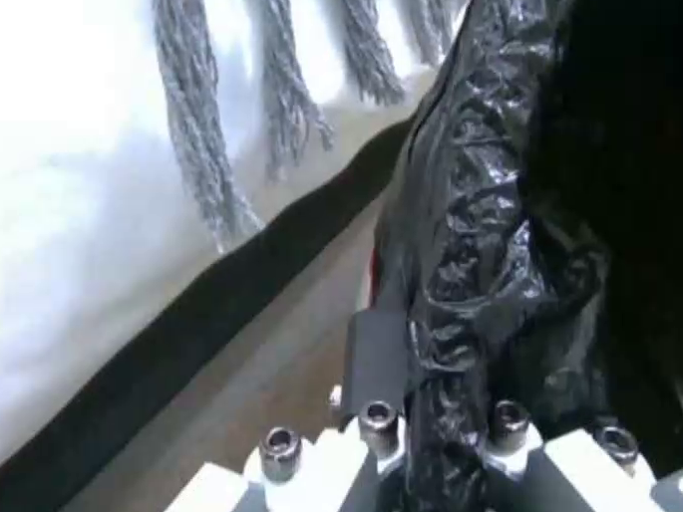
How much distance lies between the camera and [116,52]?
179 mm

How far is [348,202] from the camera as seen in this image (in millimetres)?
469

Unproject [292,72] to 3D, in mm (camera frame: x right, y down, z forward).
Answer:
(-20, -59, 212)

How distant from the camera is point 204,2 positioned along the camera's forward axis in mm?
187

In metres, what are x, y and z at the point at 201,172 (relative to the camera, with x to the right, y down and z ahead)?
(-0.062, -0.027, 0.222)

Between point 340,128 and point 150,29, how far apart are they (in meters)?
0.09

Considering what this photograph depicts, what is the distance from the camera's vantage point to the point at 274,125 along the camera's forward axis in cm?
21.9

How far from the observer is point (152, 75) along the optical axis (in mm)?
192

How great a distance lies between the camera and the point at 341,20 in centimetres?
22.2

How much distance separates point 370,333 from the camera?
0.350 ft

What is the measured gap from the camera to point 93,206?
0.20 m

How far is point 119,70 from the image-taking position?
0.601 ft

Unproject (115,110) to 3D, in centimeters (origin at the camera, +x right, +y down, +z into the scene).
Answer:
(-8.3, -4.0, 18.7)
